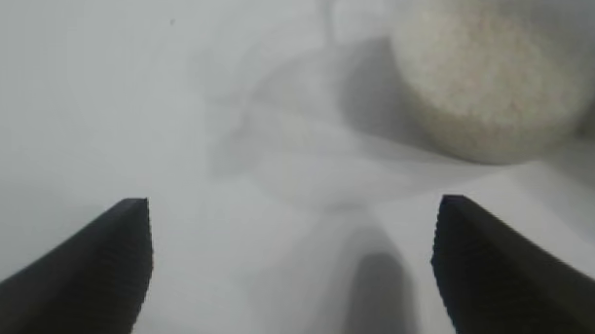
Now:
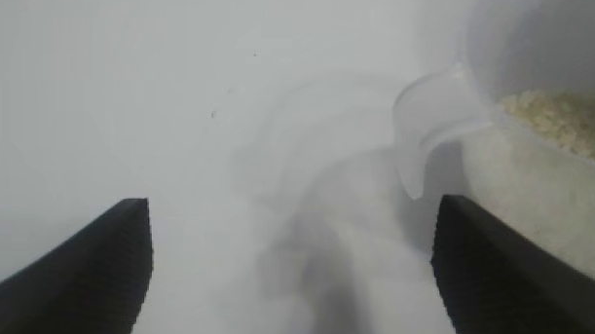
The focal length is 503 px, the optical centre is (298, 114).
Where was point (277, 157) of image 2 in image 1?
[232, 59]
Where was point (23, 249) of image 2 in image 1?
out of view
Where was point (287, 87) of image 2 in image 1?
out of view
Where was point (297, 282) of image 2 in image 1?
[246, 164]
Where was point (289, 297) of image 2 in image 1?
[239, 176]
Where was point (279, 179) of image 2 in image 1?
[234, 78]
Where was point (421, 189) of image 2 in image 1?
[364, 79]
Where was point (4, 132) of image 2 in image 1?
out of view
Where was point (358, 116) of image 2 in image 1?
[311, 19]
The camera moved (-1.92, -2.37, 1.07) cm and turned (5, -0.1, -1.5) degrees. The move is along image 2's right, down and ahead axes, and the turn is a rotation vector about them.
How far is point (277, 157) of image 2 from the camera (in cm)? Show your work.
Match in image 1: (232, 59)
Lens distortion: small
Corrected for the turn = (232, 59) rotated by (-5, 0.1, 1.5) degrees = (234, 101)
Shift in y = 101 - 157 = -56 px
Pixels from centre = 101 - 114 = -13 px
Depth = (focal length · move down - pixels from centre · move ahead) / shift = (503 · (-2.37) - (-13) · 1.07) / (-56) = (-1192.11 - (-13.91)) / (-56) = -1178.2 / (-56) = 21.0 cm
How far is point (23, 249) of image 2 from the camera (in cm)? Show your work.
Match in image 1: out of view, so can't triangulate
Depth ≈ 20.7 cm
